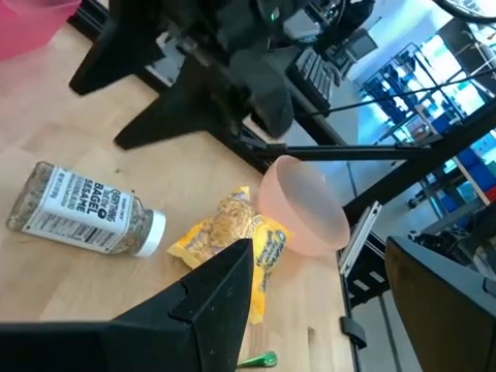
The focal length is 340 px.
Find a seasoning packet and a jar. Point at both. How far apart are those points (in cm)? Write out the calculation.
Seasoning packet: pixel (236, 223), depth ≈ 37.4 cm
Jar: pixel (70, 210), depth ≈ 24.8 cm
Difference in the image plane ≈ 10.7 cm
Depth difference = 37.4 - 24.8 = 12.6 cm
Total distance = √(difference in the image plane² + depth difference²) = √(10.7² + 12.6²) = 16.5 cm
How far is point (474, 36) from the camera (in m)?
4.11
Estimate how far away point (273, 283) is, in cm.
43.6
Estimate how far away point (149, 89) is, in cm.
48.9
